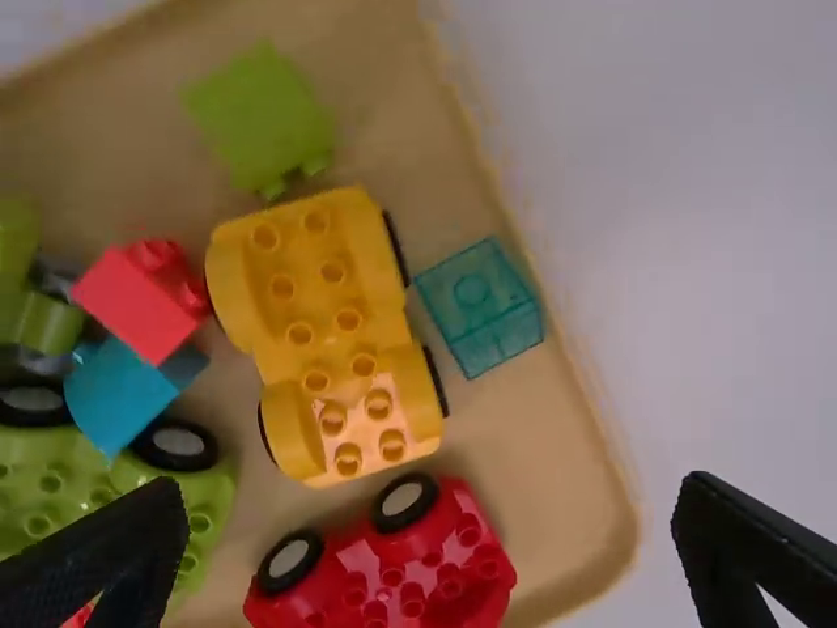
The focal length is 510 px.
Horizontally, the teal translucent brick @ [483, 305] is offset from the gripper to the right.
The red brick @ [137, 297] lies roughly 108 mm from the fingertips.
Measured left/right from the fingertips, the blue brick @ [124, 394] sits 92 mm to the left.
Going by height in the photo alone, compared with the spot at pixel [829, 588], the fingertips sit higher.
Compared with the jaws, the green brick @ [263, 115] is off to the left.
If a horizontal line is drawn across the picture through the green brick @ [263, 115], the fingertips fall below it.
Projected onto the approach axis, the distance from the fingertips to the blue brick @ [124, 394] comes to 57 mm.
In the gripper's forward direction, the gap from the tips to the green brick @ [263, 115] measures 96 mm.
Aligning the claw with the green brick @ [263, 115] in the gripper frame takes 51 mm to the left and 60 mm up.
